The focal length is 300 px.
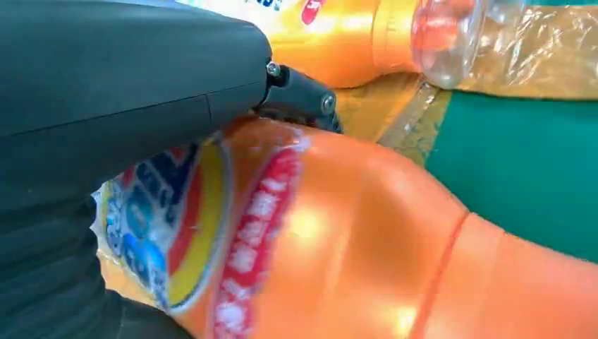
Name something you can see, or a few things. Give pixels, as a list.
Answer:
- bottle (366,240)

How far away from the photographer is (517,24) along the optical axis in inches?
6.76

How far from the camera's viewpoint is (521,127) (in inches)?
5.62

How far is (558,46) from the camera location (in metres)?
0.155

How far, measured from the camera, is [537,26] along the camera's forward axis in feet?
0.545

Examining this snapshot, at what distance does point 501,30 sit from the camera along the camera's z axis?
0.174 meters

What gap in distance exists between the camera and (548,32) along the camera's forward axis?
162 mm

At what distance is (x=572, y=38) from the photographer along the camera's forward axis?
0.155 metres
